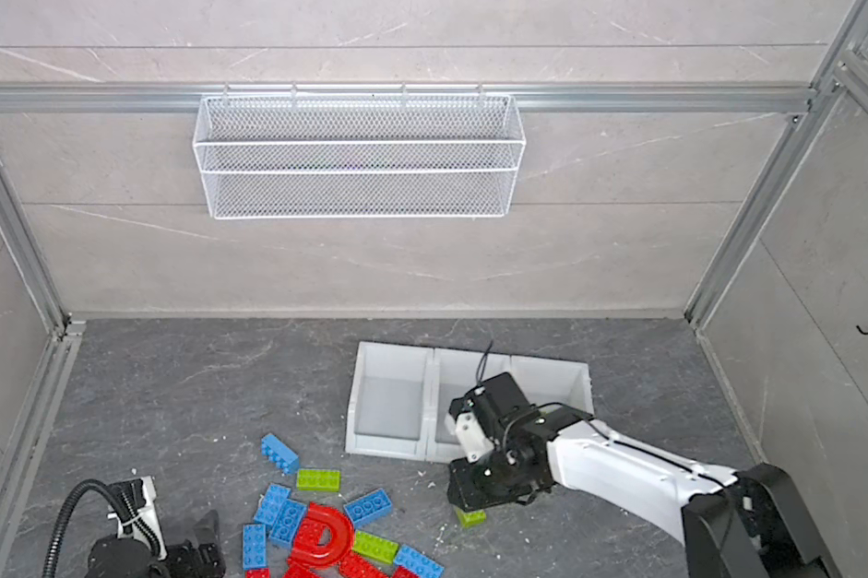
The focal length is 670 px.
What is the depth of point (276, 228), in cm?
112.4
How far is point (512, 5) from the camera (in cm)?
85.8
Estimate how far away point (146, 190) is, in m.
1.060
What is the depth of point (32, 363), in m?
1.214
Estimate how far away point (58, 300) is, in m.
1.238
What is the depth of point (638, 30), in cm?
88.7
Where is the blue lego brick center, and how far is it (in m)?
(371, 507), 0.965 m
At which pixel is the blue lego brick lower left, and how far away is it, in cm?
(253, 536), 93.5 cm
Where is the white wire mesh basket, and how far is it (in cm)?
(294, 140), 93.5 cm
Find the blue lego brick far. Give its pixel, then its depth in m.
(271, 446), 1.023 m
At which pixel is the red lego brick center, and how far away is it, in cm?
(363, 573), 90.2 cm
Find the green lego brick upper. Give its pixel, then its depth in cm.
(325, 481), 100.4 cm
